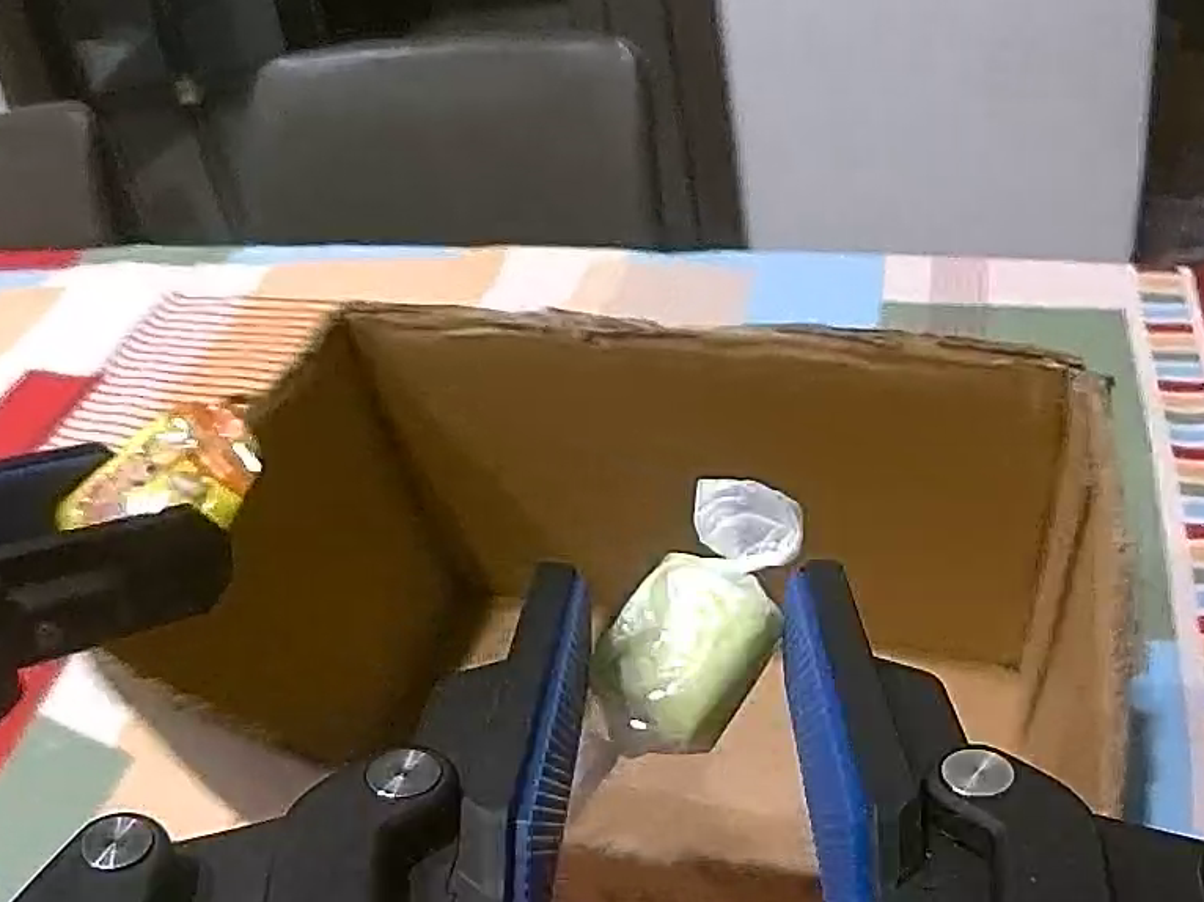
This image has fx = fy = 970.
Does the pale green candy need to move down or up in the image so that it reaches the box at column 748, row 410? Up
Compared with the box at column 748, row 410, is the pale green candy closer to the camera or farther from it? Closer
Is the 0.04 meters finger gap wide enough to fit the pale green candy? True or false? True
